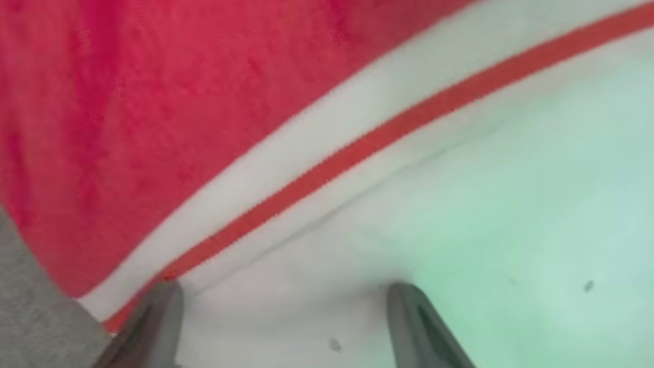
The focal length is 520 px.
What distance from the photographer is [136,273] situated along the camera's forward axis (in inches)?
4.40

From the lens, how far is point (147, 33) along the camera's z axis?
105 mm

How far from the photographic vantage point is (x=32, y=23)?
0.340 feet

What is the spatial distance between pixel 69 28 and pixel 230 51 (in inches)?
1.32

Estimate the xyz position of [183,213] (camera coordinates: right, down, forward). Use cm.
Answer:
(-3.1, 0.6, 11.0)

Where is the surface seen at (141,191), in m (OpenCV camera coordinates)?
(-0.040, 0.002, 0.110)

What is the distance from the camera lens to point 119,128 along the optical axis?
106mm

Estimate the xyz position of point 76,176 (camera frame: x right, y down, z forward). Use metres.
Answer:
(-0.054, -0.002, 0.108)

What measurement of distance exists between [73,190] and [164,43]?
0.037 meters

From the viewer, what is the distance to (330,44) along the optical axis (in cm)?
10.3

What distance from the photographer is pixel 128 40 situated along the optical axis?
4.14 inches

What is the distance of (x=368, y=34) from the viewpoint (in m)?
0.101

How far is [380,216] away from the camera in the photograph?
10.3cm

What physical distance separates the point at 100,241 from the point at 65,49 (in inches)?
1.64

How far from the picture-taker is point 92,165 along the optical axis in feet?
0.353

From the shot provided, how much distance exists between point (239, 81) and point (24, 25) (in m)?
0.047
